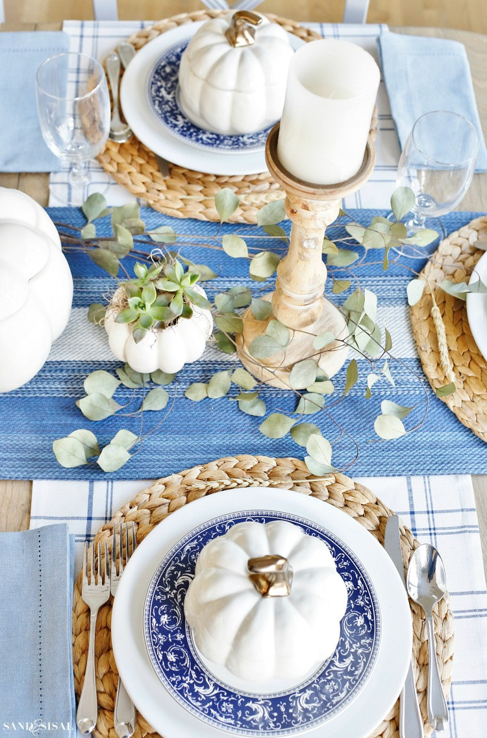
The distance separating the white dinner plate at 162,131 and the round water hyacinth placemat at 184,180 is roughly 6.5 centimeters.
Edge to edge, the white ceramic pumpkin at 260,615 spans 14.2 centimeters.
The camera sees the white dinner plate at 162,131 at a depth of 127.6 centimeters.
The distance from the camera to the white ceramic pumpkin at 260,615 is 90.0 centimeters.
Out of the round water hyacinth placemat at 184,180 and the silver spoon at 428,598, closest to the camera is the silver spoon.
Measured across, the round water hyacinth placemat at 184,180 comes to 31.5 centimeters.
